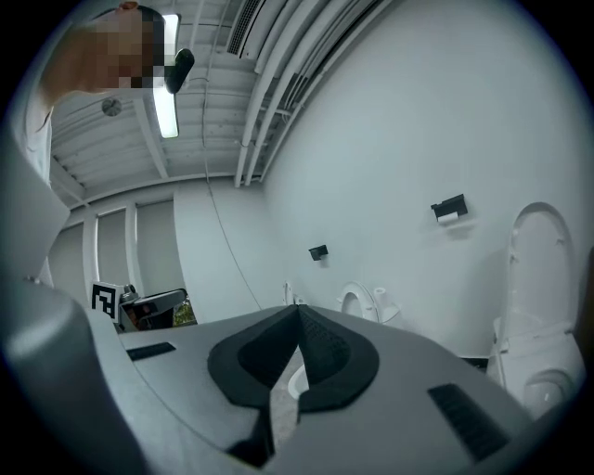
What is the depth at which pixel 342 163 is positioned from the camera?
1039 millimetres

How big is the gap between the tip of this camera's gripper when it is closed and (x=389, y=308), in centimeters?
85.2

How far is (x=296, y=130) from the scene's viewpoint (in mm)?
1422

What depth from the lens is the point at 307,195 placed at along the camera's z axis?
148.6cm

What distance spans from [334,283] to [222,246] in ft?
5.562

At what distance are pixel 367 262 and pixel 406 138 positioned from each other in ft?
2.928

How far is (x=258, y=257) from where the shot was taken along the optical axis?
7.206ft

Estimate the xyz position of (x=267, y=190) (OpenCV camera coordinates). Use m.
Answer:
(-0.544, -0.783, 2.365)

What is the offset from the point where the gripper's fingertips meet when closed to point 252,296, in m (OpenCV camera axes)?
(-0.696, 0.891, 1.885)

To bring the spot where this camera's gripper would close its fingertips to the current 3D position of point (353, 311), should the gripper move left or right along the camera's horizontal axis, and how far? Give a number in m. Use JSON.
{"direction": "right", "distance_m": 0.353}

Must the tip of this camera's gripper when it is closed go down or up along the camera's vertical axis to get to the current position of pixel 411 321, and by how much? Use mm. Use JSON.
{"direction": "down", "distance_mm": 566}

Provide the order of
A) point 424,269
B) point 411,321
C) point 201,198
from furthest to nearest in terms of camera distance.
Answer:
point 201,198
point 411,321
point 424,269

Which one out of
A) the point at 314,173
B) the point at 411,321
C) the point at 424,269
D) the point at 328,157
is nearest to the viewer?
the point at 424,269

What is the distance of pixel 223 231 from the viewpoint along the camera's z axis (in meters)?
2.054

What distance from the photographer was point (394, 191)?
759 millimetres

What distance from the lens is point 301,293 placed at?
1.998 m

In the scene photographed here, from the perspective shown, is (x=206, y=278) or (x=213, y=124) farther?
(x=206, y=278)

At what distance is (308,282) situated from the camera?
5.813ft

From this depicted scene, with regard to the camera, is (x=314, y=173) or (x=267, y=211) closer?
(x=314, y=173)

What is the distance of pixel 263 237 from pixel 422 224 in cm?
213.1

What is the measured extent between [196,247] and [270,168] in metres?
1.686

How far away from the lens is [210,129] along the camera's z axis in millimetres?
1414

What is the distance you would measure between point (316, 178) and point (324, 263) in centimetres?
88.5

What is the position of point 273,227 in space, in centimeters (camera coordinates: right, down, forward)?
(-44.6, -12.9, 242.7)

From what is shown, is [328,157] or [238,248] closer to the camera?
[328,157]

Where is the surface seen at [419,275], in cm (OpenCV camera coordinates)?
(75.6, 25.0, 69.3)

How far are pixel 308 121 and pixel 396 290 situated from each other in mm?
1755
